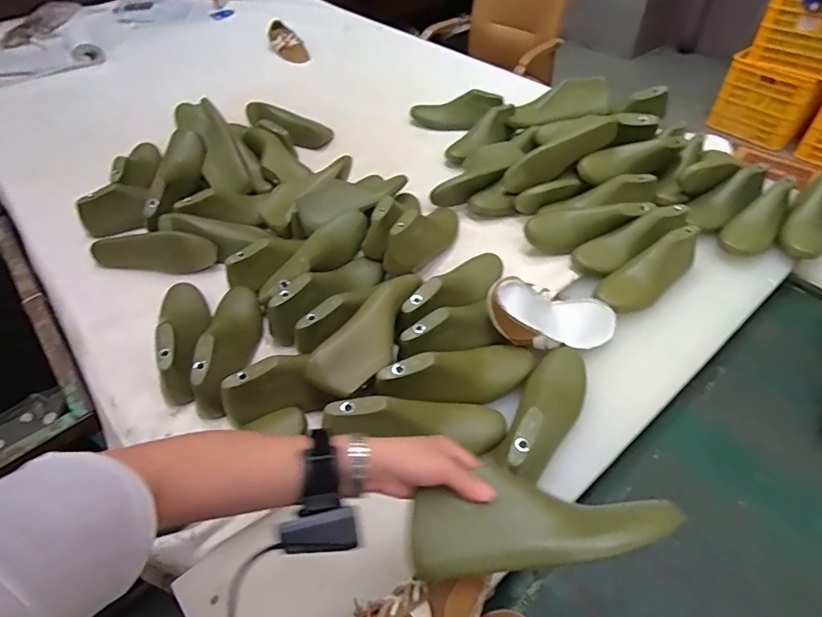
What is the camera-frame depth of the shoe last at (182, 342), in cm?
76.6
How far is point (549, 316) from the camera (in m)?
0.721
